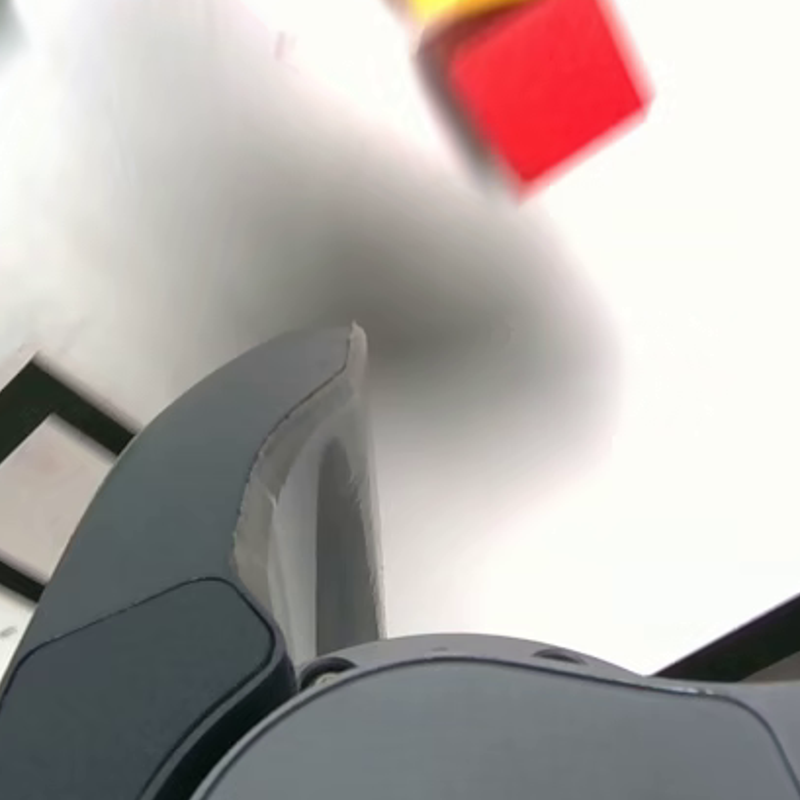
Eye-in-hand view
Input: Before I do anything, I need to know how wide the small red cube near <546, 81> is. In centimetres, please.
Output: The small red cube near <546, 81>: about 4.0cm.
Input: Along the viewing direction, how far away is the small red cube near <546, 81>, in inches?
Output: The camera is 7.3in from the small red cube near <546, 81>.
